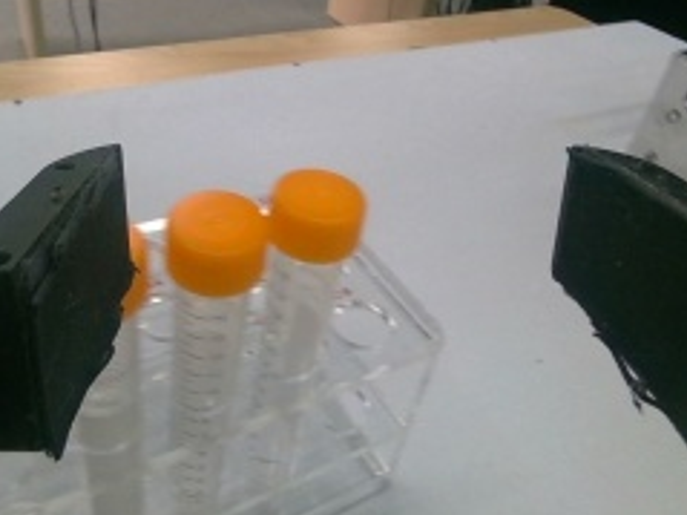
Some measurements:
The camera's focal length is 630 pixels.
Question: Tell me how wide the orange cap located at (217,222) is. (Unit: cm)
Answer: 2 cm

